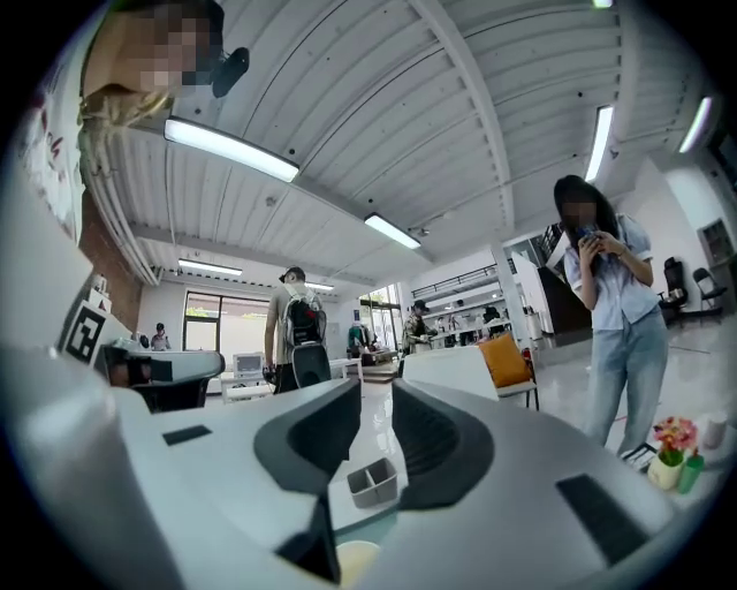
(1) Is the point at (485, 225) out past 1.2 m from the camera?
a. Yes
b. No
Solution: a.
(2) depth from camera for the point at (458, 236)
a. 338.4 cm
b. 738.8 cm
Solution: a.
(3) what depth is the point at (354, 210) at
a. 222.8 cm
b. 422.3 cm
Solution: a.
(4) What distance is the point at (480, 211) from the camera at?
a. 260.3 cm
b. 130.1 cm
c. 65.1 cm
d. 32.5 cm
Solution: a.
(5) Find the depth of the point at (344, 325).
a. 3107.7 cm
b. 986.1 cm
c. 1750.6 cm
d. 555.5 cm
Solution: d.
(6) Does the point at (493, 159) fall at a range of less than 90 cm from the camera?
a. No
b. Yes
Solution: a.
